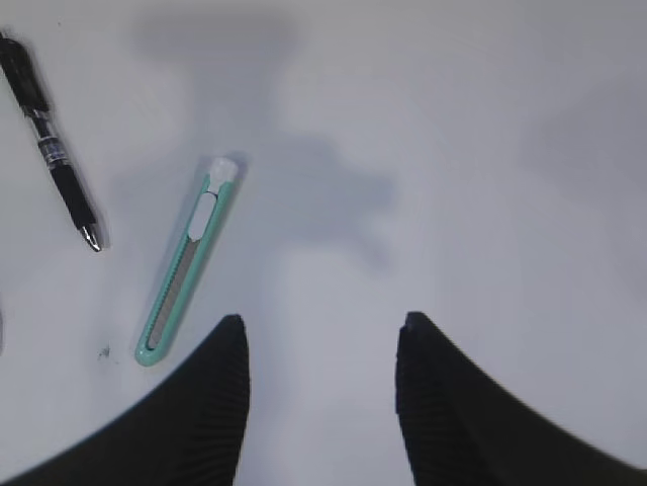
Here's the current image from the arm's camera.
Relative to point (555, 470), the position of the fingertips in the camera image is higher.
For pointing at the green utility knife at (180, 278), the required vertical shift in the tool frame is down.
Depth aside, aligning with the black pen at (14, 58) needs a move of 7.0 inches left and 1.6 inches up.
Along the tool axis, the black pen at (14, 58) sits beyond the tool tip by 8.5 inches.
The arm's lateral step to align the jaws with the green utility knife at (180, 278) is 3.1 inches left.
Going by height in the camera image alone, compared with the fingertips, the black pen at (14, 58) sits higher.
